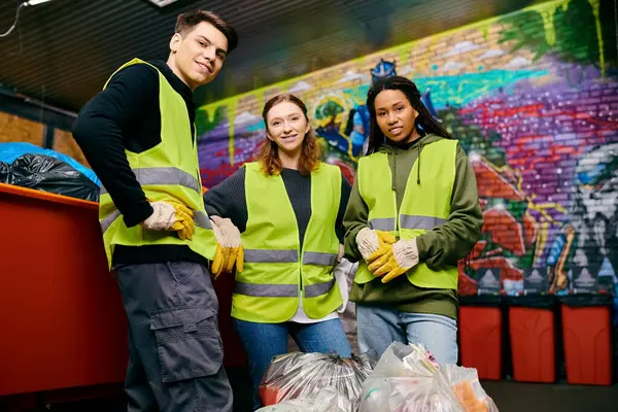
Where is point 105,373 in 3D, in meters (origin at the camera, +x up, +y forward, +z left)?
(-0.64, 1.96, 0.78)

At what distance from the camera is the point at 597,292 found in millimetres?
5016

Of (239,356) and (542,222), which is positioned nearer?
(239,356)

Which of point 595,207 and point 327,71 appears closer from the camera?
point 595,207

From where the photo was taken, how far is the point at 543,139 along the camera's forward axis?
216 inches

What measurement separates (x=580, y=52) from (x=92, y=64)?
5444 mm

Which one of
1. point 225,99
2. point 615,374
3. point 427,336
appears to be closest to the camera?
point 427,336

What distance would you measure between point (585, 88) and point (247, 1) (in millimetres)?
3580

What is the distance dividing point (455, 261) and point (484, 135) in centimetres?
436

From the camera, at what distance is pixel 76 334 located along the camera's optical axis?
1.84 meters

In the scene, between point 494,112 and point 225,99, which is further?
point 225,99

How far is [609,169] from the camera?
520 cm

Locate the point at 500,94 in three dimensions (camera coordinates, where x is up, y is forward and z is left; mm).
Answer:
(1256, 5742, -2148)

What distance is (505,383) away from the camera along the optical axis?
4.45m

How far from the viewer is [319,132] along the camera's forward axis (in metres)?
6.68

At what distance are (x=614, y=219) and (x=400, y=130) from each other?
427cm

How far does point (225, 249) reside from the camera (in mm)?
1857

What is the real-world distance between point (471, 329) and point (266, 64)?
3.90 meters

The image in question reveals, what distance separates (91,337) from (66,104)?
19.7 feet

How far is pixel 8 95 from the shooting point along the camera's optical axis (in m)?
6.42

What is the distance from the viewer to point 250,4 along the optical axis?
5039mm

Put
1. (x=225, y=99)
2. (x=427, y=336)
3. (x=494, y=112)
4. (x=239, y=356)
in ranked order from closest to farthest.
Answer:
(x=427, y=336) → (x=239, y=356) → (x=494, y=112) → (x=225, y=99)

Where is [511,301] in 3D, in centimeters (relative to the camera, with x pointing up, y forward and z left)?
(-86, 462, -183)
